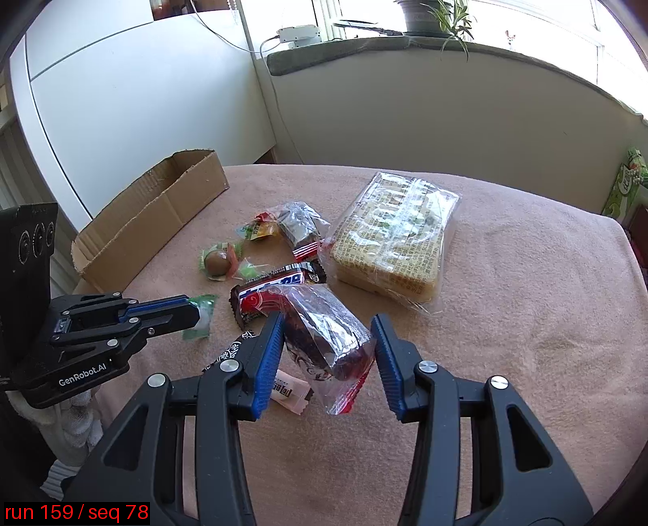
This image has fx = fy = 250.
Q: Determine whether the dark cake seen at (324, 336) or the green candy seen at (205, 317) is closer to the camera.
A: the dark cake
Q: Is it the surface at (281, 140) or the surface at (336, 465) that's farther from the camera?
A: the surface at (281, 140)
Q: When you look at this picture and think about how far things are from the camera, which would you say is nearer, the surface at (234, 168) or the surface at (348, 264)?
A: the surface at (348, 264)
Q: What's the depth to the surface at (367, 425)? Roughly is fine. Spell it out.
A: twelve centimetres
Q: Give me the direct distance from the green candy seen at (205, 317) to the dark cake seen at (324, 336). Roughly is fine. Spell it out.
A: eleven centimetres
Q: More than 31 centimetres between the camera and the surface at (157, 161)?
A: yes
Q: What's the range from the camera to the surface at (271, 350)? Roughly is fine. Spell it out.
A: nine centimetres
